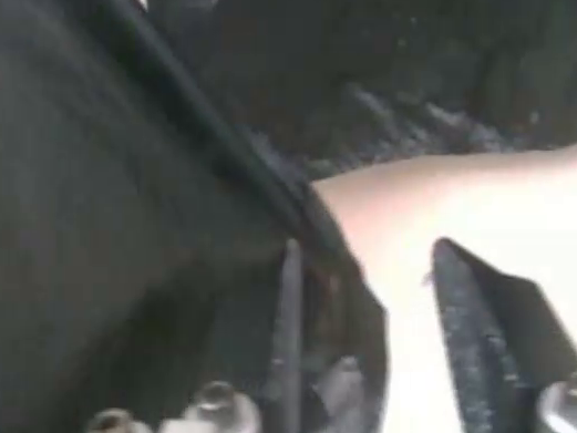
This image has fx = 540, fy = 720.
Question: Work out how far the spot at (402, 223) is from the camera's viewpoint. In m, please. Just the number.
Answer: 0.392

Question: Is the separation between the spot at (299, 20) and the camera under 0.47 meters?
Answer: yes

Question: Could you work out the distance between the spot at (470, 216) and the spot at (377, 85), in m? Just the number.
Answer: 0.095

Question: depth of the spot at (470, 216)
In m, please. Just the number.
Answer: 0.366

